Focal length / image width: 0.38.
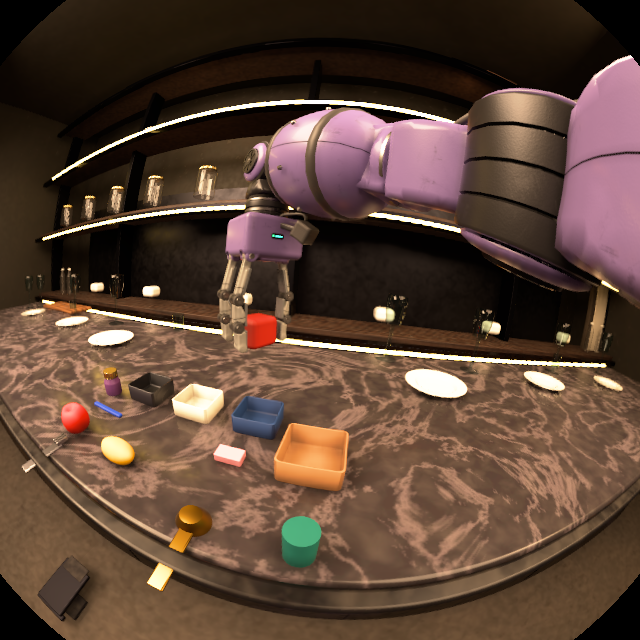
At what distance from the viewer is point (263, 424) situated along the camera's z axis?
18.46 inches

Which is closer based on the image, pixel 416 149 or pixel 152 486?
pixel 416 149

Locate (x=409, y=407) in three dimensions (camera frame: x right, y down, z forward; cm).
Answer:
(26.3, 25.7, 65.9)

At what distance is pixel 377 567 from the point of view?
8.02 inches

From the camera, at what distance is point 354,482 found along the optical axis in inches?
14.85

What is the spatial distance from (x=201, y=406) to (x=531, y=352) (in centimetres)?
190.7

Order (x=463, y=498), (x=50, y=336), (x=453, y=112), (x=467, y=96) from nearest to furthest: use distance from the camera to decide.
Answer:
(x=463, y=498) < (x=50, y=336) < (x=467, y=96) < (x=453, y=112)

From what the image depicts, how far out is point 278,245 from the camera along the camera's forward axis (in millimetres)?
309

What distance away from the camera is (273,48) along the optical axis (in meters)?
0.974

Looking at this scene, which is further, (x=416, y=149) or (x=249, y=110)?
(x=249, y=110)

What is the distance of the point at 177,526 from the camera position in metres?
0.221

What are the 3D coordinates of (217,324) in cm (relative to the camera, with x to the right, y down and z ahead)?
(-59.9, 2.6, 135.5)

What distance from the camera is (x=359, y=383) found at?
0.806 metres

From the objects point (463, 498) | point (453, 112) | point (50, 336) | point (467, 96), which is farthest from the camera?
point (453, 112)

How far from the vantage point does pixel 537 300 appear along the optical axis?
152.5 cm

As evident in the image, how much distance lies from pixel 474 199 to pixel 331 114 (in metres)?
0.154

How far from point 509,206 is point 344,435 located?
473 mm

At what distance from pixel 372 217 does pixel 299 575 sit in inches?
51.94

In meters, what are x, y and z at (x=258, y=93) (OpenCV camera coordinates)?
(-0.622, -2.292, 1.687)

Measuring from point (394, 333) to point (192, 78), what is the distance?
107.73 inches

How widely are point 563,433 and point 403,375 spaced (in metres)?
0.648

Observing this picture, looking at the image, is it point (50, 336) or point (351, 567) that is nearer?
point (351, 567)

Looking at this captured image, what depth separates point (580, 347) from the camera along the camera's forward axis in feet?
4.809
